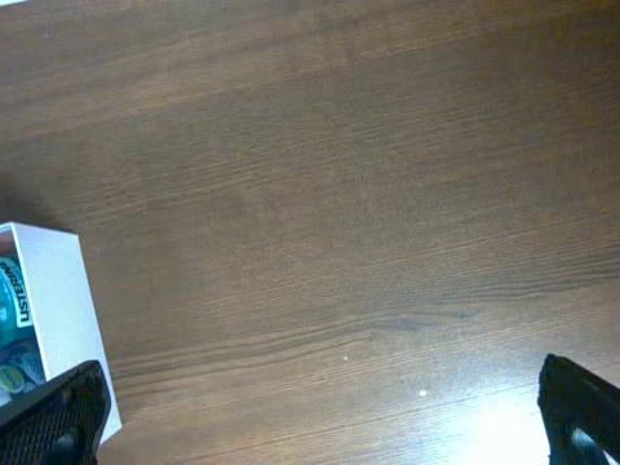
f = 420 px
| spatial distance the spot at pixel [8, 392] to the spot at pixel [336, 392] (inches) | 10.4 |
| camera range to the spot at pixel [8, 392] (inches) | 11.8 |
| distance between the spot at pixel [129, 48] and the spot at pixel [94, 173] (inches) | 5.4 |
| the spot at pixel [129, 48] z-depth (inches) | 17.0 |
